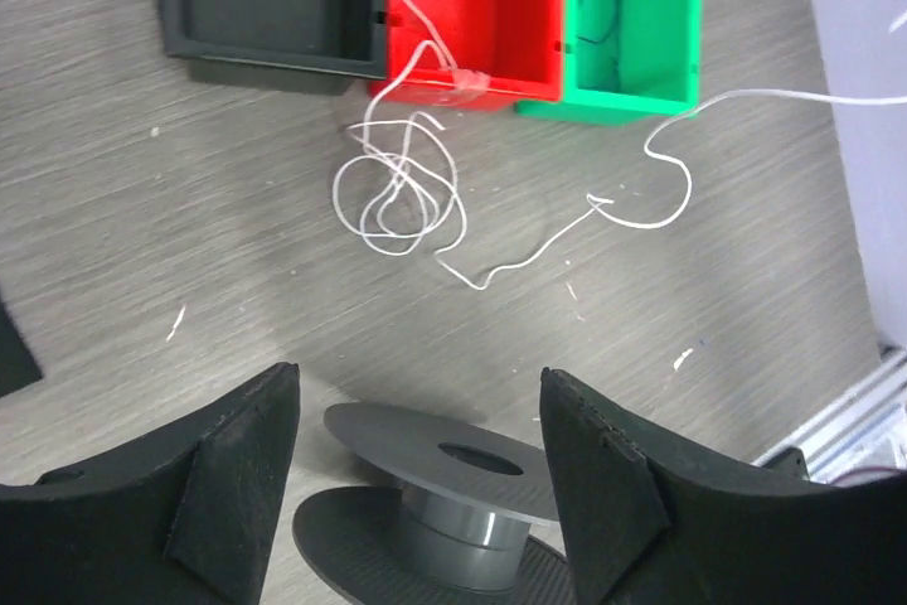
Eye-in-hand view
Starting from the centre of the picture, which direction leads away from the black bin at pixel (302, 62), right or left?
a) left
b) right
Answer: b
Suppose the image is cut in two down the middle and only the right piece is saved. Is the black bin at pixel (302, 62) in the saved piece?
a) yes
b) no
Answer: b
